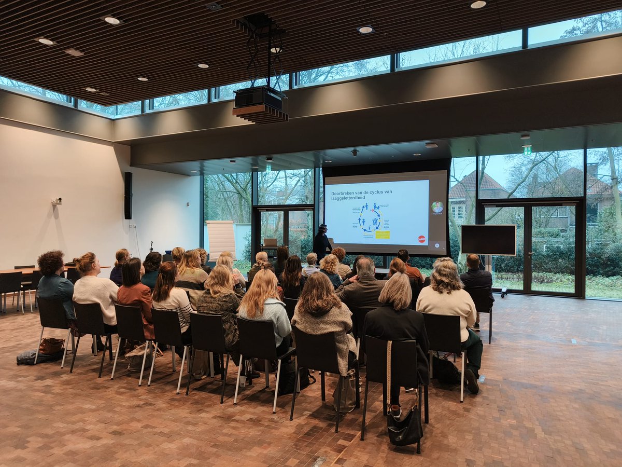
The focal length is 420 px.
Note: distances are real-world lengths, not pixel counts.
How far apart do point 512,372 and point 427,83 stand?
4797mm

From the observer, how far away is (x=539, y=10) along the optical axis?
16.4ft

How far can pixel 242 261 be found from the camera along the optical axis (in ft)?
44.9

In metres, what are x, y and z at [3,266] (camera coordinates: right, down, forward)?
(-6.56, 0.70, 8.92)

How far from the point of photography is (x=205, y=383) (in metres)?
4.27

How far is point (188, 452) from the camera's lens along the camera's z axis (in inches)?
113

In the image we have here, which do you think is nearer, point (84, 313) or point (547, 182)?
point (84, 313)

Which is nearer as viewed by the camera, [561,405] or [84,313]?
[561,405]

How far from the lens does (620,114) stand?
20.8 ft

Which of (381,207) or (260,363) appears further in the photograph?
(381,207)

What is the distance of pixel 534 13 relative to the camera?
507cm

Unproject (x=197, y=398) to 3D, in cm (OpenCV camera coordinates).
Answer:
(-104, 151, 385)

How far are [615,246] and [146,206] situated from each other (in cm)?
1186

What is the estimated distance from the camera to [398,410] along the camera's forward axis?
2.97 m

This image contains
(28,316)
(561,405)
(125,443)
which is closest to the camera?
(125,443)

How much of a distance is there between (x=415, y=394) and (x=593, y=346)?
342 centimetres

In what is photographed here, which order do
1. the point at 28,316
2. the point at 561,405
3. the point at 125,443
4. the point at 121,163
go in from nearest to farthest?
the point at 125,443 → the point at 561,405 → the point at 28,316 → the point at 121,163

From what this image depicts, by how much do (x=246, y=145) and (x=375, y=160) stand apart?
313cm

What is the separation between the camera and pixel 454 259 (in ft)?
34.2

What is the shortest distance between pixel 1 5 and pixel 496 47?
686 cm

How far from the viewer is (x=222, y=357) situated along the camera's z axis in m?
4.10

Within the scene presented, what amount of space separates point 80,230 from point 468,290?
9318 mm

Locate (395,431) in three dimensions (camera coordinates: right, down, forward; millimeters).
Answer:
(589, 1378, 2908)
